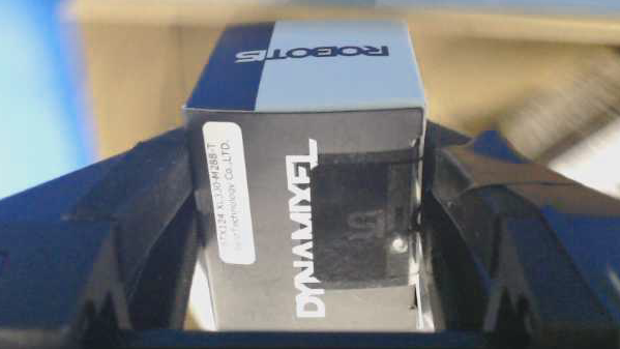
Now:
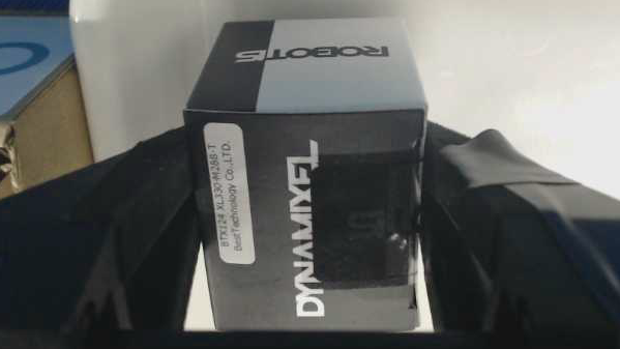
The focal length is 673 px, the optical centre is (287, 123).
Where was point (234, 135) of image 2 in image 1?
moved
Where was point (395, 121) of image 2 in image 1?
moved
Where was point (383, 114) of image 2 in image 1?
moved
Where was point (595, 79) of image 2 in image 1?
out of view
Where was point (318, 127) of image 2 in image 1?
moved
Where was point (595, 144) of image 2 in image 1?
out of view
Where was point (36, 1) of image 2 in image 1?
out of view
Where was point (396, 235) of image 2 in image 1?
moved
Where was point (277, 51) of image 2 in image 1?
moved
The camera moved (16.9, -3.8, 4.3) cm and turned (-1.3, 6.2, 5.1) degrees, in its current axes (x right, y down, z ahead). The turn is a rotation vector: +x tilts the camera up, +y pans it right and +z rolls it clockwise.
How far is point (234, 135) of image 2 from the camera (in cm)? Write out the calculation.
Match in image 1: it moved, so can't triangulate
Depth by eye ≈ 13.1 cm
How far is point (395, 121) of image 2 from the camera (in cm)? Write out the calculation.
Match in image 1: it moved, so can't triangulate
Depth by eye ≈ 12.6 cm
